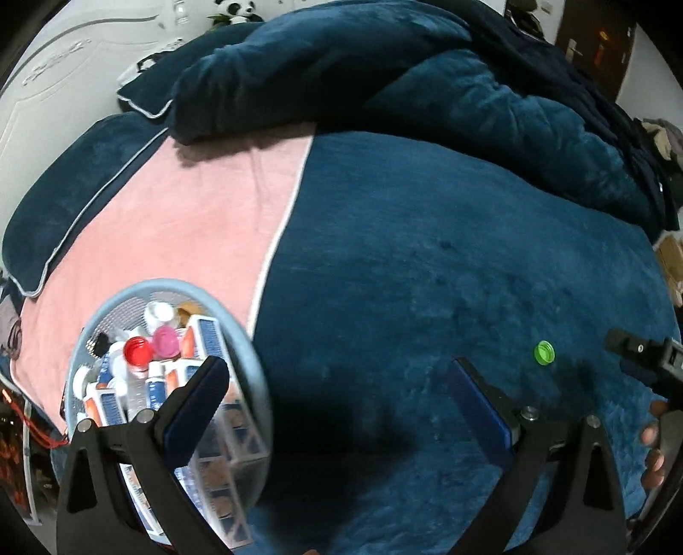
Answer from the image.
How much distance separates the camera from pixel (x=393, y=467)? Use centimetres.
Answer: Roughly 20.3 cm
Guess how far pixel (x=202, y=272) is from the lens. Use centimetres.
Answer: Roughly 31.6 cm
Pixel (x=202, y=272) is how far from pixel (x=150, y=352)? Use centimetres.
Answer: Roughly 16.1 cm
How far apart, point to point, are pixel (x=305, y=84) and pixel (x=319, y=471)? Use centimetres.
Answer: Roughly 54.4 cm
For my depth test, please say which of pixel (x=319, y=471) and pixel (x=471, y=80) is the farther object.
Answer: Pixel (x=471, y=80)
distance camera pixel (x=150, y=352)
Use centimetres.
Answer: Roughly 17.6 cm
